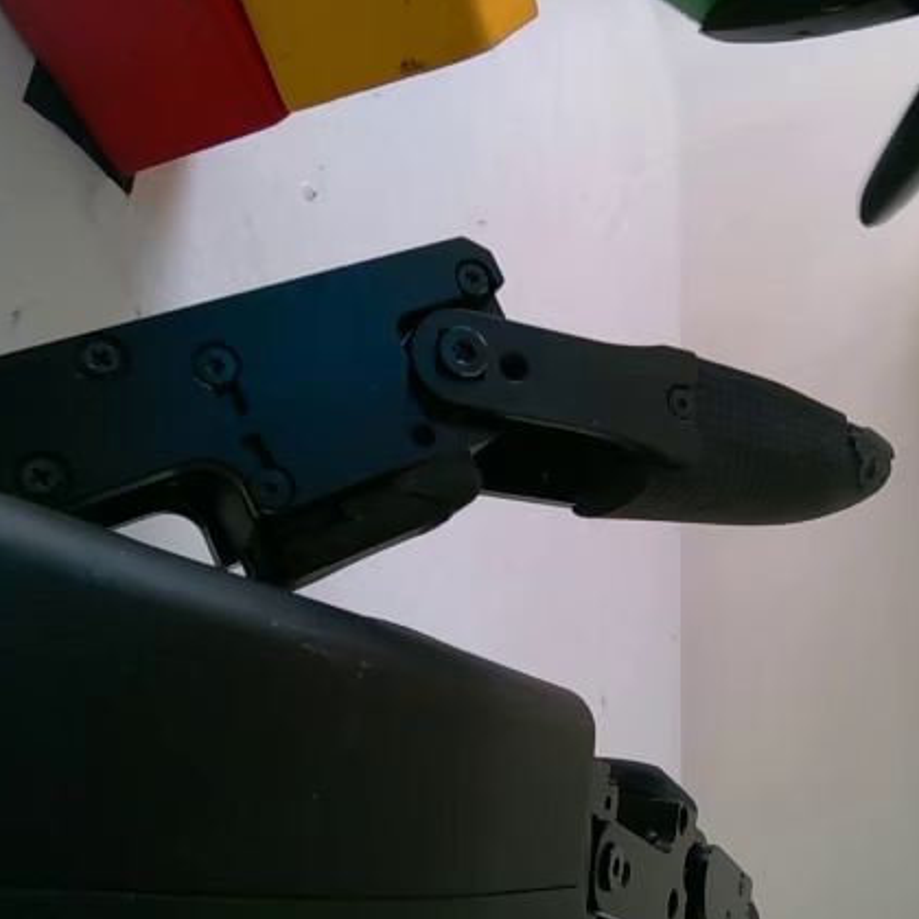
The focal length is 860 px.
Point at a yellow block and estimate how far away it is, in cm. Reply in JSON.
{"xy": [342, 27], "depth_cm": 16.2}
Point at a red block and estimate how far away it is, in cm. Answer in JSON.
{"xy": [147, 42], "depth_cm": 16.9}
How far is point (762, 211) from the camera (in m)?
0.922
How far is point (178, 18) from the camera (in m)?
0.164
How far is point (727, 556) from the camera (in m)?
0.754
